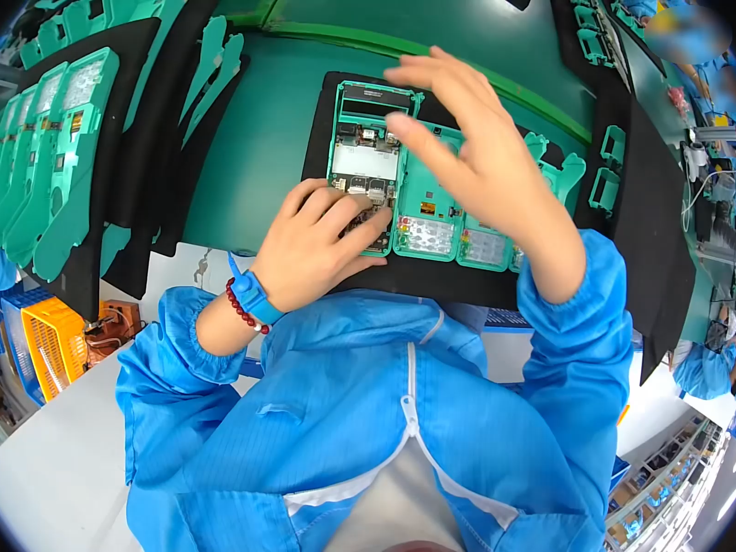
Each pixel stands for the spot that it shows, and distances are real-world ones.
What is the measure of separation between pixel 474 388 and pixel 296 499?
0.173m

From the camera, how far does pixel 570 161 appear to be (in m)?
0.279

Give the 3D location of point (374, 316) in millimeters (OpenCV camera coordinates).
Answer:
(9, 53, 367)

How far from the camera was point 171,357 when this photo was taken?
22.4 cm

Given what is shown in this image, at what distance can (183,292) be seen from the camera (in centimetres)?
26.6

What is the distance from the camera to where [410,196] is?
29.7 centimetres

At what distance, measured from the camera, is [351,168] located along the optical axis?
0.278m

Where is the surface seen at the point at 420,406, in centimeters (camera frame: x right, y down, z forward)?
(4.3, 10.6, 21.1)

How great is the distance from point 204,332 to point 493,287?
0.340 metres

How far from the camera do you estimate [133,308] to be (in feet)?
2.915

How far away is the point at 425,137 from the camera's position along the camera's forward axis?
0.560 ft

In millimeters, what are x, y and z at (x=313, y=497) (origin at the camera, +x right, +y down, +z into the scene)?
(-35, 146, 141)

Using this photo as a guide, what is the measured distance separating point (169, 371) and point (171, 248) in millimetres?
141

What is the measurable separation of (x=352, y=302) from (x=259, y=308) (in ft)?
0.493

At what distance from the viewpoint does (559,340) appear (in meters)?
0.209

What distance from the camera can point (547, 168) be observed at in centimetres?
30.6
